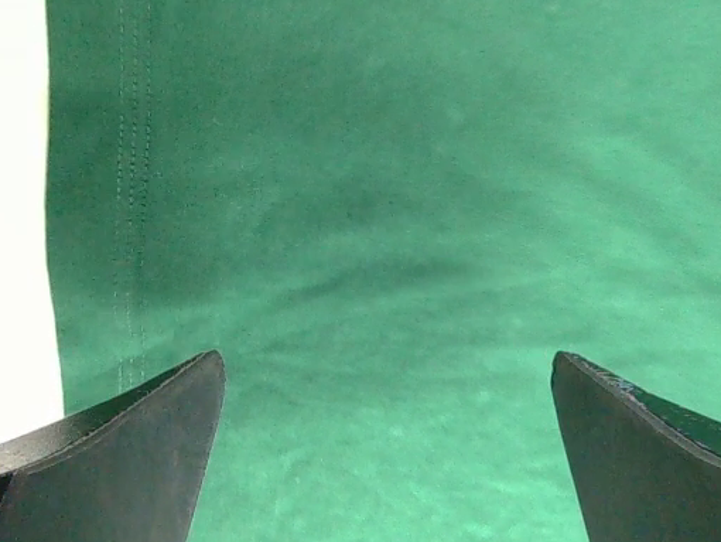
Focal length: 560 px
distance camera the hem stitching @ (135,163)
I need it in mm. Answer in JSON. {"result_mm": 156}
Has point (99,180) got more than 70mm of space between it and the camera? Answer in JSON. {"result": true}
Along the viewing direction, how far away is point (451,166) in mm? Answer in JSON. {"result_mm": 167}
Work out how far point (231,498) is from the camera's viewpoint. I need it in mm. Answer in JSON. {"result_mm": 194}
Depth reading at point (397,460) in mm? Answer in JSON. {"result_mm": 198}
